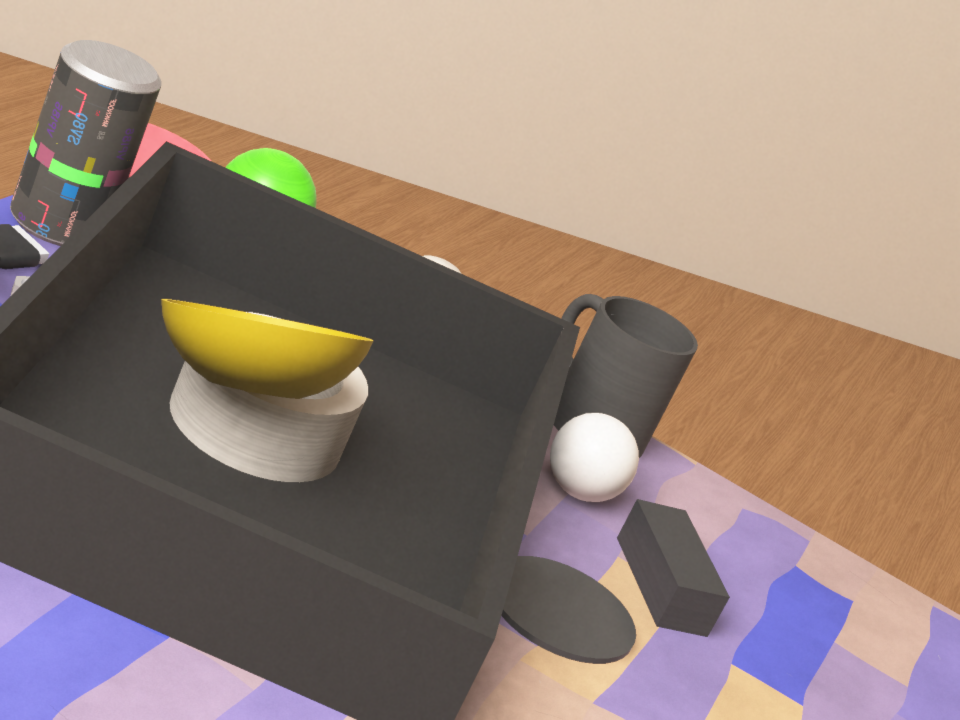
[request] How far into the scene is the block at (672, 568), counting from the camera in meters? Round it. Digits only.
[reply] 1.2
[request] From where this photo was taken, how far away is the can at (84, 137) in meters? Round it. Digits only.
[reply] 1.3
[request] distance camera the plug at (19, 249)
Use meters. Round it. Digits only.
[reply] 1.2
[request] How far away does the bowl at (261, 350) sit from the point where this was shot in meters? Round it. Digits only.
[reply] 1.0
